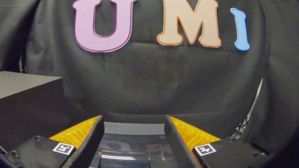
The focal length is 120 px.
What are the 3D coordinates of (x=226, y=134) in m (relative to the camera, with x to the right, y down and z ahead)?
(0.585, 0.451, 0.731)

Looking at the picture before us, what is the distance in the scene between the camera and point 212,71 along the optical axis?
0.54 m

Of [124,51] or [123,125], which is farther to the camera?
[124,51]

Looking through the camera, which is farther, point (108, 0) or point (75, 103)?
point (75, 103)

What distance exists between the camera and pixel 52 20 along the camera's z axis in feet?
1.28

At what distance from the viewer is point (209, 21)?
0.44m

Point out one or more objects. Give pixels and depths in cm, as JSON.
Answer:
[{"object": "seemingly closed washing machine", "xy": [132, 160], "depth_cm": 28.6}]

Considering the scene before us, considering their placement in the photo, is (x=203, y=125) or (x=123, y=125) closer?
(x=123, y=125)

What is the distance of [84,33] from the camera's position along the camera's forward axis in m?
0.43

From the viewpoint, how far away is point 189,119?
1.983ft

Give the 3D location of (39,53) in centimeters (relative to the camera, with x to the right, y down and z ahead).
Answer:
(-55.1, -16.0, 42.4)

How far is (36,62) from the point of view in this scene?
42.4 cm

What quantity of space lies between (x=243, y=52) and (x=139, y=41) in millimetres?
588

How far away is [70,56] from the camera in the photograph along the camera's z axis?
1.562ft

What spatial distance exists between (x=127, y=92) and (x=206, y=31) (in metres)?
0.47

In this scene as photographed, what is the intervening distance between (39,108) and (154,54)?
44.0 cm

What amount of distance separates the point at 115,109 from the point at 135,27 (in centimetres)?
42.7

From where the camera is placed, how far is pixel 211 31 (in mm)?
462
